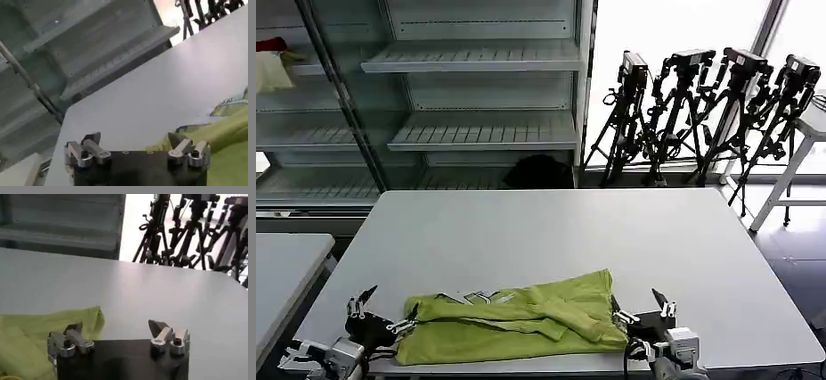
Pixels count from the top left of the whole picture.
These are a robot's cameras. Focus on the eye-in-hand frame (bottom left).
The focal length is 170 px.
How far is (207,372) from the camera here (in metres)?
0.268

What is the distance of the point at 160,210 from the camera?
43.29 inches

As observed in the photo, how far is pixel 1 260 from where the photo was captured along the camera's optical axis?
536 millimetres

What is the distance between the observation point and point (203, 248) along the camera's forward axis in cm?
127.3

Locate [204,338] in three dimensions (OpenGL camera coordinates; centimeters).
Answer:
(15.7, -10.1, -33.5)

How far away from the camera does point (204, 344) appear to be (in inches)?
12.68

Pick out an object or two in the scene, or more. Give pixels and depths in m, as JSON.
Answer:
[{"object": "T-shirt", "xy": [10, 338], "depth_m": 0.268}]

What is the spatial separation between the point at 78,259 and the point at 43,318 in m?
0.347

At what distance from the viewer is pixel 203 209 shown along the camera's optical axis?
3.732 ft

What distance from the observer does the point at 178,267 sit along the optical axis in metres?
0.667

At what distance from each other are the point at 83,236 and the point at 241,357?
1.084 m

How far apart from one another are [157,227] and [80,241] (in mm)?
499

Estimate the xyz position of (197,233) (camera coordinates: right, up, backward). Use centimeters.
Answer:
(57.6, 42.4, -136.6)

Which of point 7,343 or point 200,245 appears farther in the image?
point 200,245

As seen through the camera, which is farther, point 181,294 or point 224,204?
point 224,204

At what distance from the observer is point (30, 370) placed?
0.732 feet

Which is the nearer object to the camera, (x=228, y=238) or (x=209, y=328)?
(x=209, y=328)

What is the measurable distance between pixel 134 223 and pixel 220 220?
0.645 m
